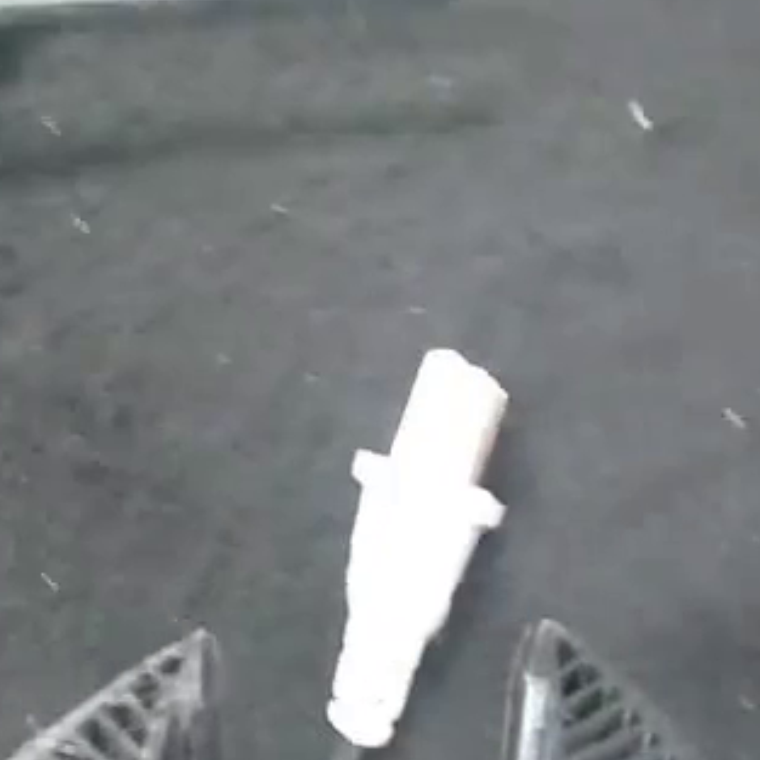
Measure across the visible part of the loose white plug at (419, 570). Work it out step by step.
Physical size ~ 5.1 cm
Opposite edges: (407, 700), (442, 349)
Size in the image = sqrt((442 - 407)**2 + (700 - 349)**2) = 353 px
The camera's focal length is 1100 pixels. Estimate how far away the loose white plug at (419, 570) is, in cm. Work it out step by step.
Depth = focal length * physical size / size in the image = 1100 * 5.1 / 353 = 15.9 cm
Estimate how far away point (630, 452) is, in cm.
15.9
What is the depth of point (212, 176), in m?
0.173
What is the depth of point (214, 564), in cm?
16.7
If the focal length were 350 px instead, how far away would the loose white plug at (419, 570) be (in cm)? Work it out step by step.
Depth = focal length * physical size / size in the image = 350 * 5.1 / 353 = 5.1 cm
